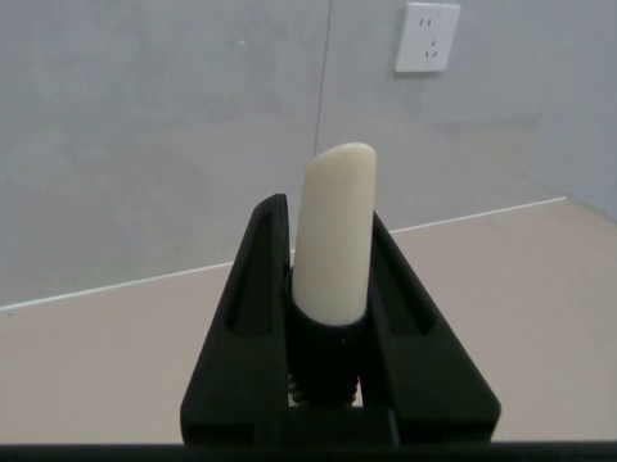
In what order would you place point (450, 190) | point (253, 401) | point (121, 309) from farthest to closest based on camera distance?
1. point (450, 190)
2. point (121, 309)
3. point (253, 401)

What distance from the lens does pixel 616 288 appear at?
24.72 inches

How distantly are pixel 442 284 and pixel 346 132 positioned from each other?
0.244 m

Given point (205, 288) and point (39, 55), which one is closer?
point (39, 55)

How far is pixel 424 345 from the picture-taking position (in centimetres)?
7.3

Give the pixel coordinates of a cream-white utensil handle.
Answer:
(333, 220)

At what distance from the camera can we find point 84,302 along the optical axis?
0.483m

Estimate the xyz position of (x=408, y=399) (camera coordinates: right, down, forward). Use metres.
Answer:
(0.015, 0.025, 0.063)

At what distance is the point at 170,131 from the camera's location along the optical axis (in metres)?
0.430

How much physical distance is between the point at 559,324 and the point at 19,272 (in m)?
0.653

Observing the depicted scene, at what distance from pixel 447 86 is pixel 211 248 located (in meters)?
0.362

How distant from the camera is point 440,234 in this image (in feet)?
2.134

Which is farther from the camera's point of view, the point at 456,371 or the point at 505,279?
the point at 505,279

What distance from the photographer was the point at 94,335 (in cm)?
44.4

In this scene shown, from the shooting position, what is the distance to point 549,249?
678 mm

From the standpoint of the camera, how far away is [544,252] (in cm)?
67.0

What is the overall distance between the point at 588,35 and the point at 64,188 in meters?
0.681

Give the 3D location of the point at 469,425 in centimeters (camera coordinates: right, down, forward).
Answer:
(2.4, 2.9, 6.2)
